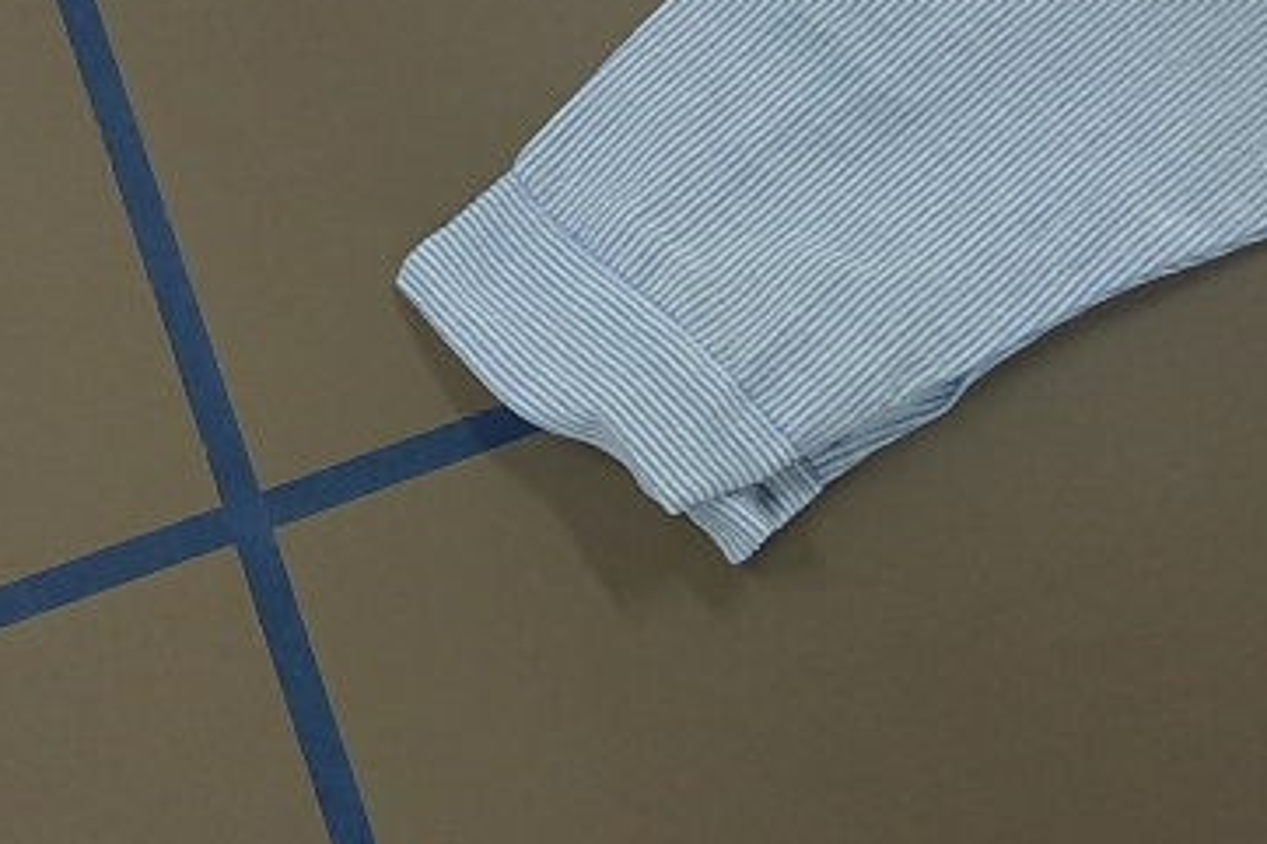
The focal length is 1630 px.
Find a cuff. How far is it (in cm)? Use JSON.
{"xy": [586, 362], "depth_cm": 40.8}
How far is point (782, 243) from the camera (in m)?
0.417
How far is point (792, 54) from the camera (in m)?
0.433
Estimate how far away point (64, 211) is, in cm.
42.9
